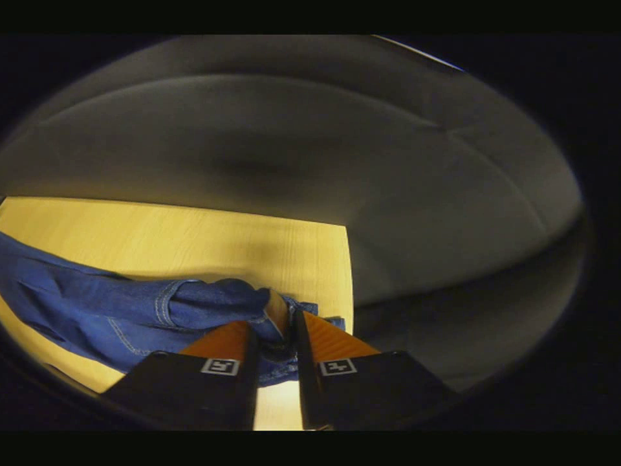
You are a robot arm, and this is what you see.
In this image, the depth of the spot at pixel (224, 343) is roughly 8.8 centimetres.
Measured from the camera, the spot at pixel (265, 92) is 12.4 centimetres away.
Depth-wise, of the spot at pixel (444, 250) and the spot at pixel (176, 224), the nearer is the spot at pixel (176, 224).
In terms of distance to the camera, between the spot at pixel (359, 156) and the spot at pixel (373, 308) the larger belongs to the spot at pixel (373, 308).
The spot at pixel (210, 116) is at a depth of 13.8 centimetres.
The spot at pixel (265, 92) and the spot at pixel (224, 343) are 19.6 centimetres apart.
